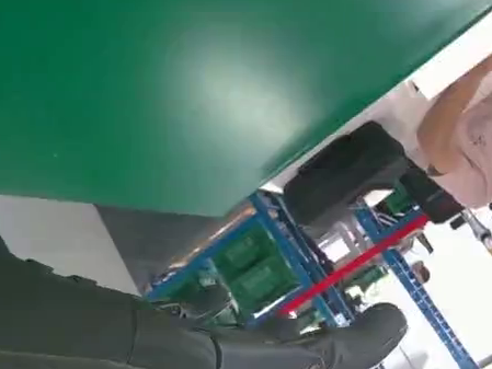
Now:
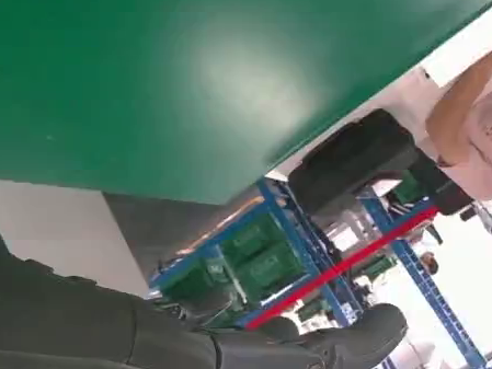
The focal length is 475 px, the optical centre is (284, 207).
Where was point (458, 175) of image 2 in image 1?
[449, 184]
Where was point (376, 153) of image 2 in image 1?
[368, 164]
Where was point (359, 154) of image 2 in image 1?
[352, 166]
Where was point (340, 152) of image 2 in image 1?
[333, 164]
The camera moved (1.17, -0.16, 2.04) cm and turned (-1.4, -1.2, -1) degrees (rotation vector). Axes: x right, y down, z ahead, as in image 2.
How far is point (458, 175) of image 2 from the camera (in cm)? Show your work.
In image 1: (449, 184)
Lens distortion: small
Without the rotation = (449, 184) rotated by (1.4, 1.2, 1) degrees = (461, 175)
Shift in x = 461 - 458 = 3 px, too small to triangulate
Depth by eye ≈ 132.8 cm
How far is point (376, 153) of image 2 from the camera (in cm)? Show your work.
In image 1: (368, 164)
Lens distortion: small
Without the rotation = (368, 164) rotated by (1.4, 1.2, 1) degrees = (379, 154)
Shift in x = 379 - 376 = 3 px, too small to triangulate
Depth by eye ≈ 93.3 cm
